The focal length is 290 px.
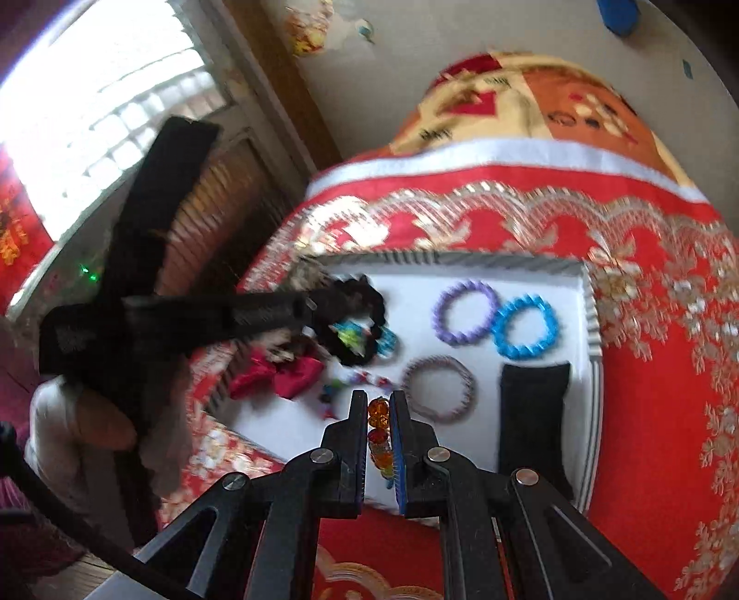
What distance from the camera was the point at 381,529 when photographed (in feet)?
0.55

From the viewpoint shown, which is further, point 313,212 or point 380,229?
point 313,212

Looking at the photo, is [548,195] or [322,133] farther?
[322,133]

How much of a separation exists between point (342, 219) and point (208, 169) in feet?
1.11

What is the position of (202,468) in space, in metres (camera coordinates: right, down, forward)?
(-0.189, 0.157, 0.250)

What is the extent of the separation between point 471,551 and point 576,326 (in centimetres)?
22.8

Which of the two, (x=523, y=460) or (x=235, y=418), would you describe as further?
(x=235, y=418)

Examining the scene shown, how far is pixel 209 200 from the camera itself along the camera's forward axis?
0.48 metres

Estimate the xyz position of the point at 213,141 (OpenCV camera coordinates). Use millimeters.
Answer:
(-65, -77, 85)

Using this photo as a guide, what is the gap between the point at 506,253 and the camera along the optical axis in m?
0.23

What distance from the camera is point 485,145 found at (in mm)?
319

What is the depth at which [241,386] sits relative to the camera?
261mm

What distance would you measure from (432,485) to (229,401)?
26.9cm

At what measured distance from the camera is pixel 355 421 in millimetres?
99

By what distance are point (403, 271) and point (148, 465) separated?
0.934ft

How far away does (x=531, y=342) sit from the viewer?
8.30 inches

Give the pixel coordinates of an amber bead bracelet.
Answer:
(380, 439)

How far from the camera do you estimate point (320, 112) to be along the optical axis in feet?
2.08
